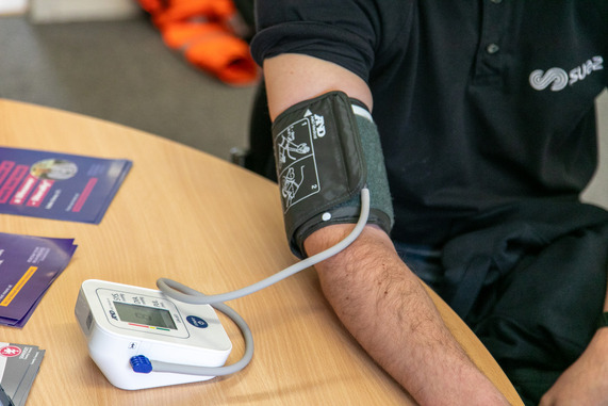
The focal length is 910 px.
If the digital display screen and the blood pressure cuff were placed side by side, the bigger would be the blood pressure cuff.
